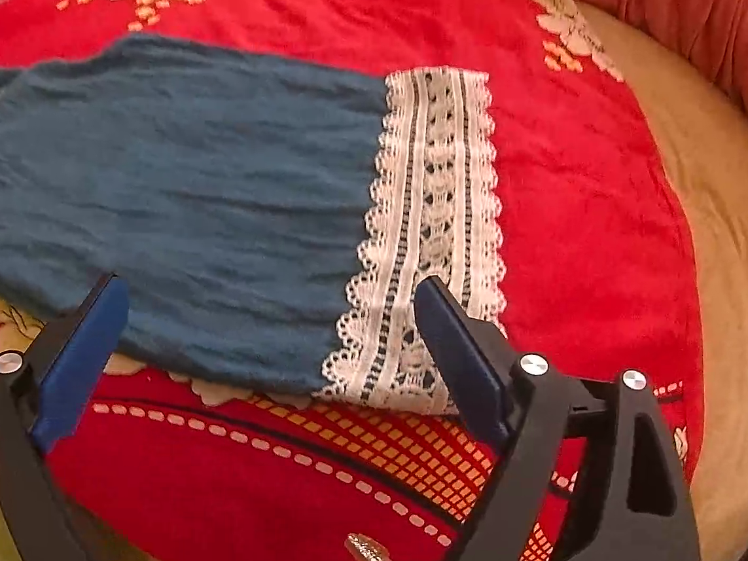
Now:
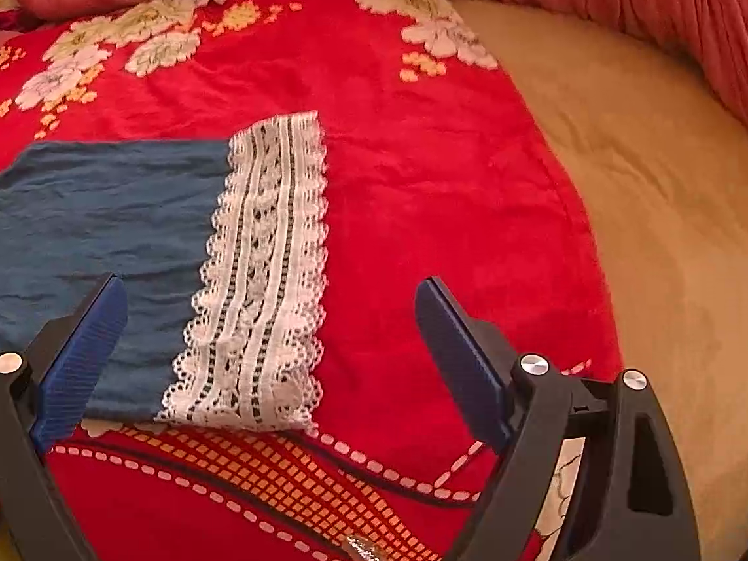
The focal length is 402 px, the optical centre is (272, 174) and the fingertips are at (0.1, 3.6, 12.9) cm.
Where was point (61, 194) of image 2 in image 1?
[169, 94]
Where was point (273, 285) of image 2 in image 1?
[459, 250]
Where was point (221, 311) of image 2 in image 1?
[393, 270]
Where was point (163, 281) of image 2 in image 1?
[312, 222]
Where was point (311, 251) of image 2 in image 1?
[491, 220]
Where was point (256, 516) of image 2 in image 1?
[408, 508]
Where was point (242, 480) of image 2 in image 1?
[399, 469]
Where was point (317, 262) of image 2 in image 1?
[497, 233]
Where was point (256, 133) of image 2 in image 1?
[420, 78]
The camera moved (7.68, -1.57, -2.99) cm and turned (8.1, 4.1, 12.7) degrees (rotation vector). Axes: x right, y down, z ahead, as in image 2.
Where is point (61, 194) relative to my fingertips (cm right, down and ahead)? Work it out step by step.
Match in image 1: (169, 94)
Lens distortion: too large to triangulate
Estimated depth: about 29.6 cm
Right of the camera: about -17.2 cm
Down from the camera: about 1.6 cm
From the fingertips = (right, down, depth) - fingertips = (-17.2, 1.6, 29.6) - (0.1, 3.6, 12.9) = (-17.3, -2.0, 16.7) cm
Between the fingers? no
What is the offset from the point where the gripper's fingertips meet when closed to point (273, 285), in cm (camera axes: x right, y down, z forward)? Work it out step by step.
Match in image 1: (459, 250)
Lens distortion: too large to triangulate
Estimated depth: about 19.1 cm
Right of the camera = (x - centre x) * depth / focal length = (273 - 272) * 19.1 / 402 = 0.0 cm
Down from the camera = (y - centre y) * depth / focal length = (285 - 174) * 19.1 / 402 = 5.3 cm
From the fingertips = (right, down, depth) - fingertips = (0.0, 5.3, 19.1) - (0.1, 3.6, 12.9) = (-0.1, 1.7, 6.2) cm
Between the fingers? no
